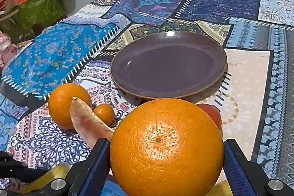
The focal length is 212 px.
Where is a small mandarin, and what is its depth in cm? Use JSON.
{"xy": [104, 113], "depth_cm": 27.3}
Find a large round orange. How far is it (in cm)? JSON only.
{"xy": [166, 152], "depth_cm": 9.4}
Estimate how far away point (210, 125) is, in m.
0.108
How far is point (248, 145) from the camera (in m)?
0.233
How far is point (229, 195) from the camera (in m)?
0.170
